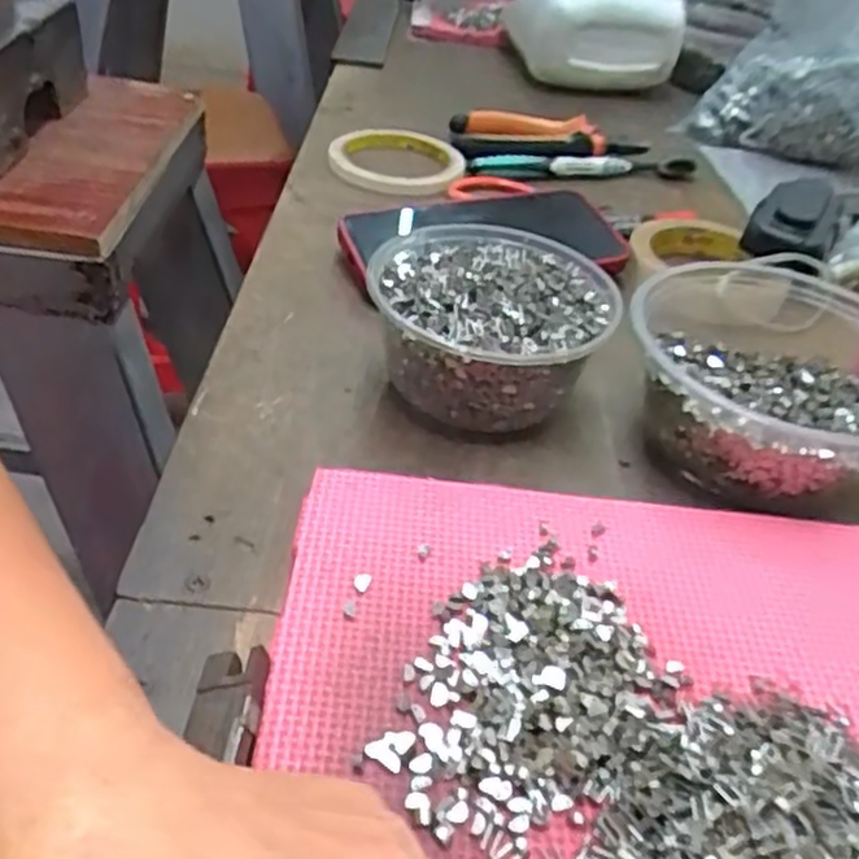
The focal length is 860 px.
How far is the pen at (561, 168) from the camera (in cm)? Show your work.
Edges: (468, 167), (633, 167)
Physical size parallel to the image plane ≈ 12.4 cm
Size in the image = 633 - 468 = 165 px
Depth = focal length * physical size / size in the image = 860 * 12.4 / 165 = 64.6 cm
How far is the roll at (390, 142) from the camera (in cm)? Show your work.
Edges: (327, 151), (466, 171)
Physical size parallel to the image plane ≈ 10.4 cm
Size in the image = sqrt((466 - 327)^2 + (171 - 151)^2) = 140 px
Depth = focal length * physical size / size in the image = 860 * 10.4 / 140 = 63.9 cm
